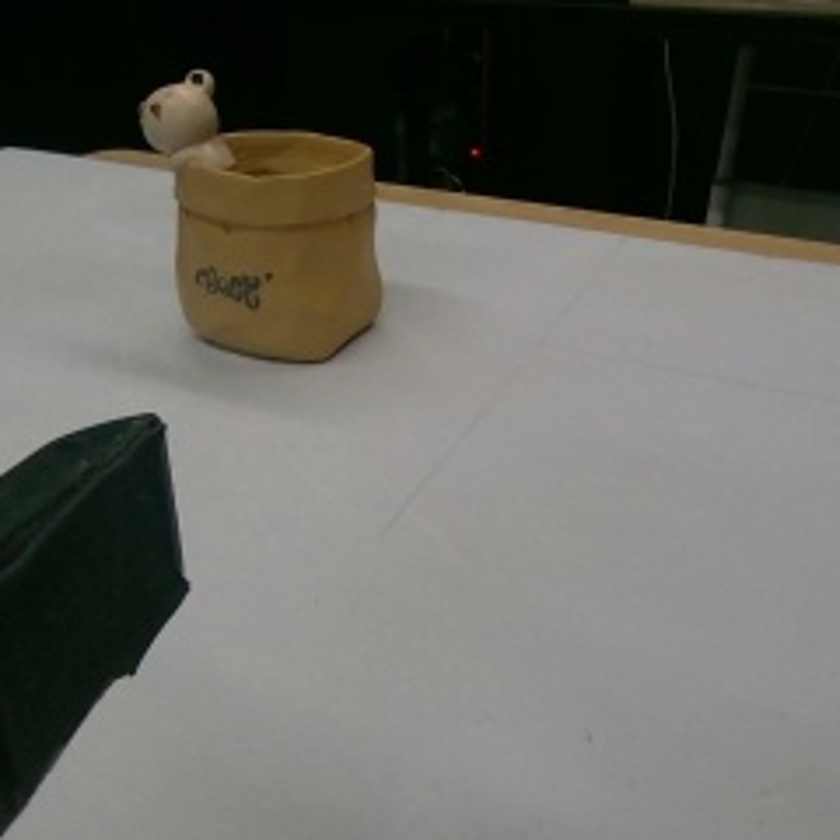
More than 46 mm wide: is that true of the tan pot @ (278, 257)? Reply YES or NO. YES.
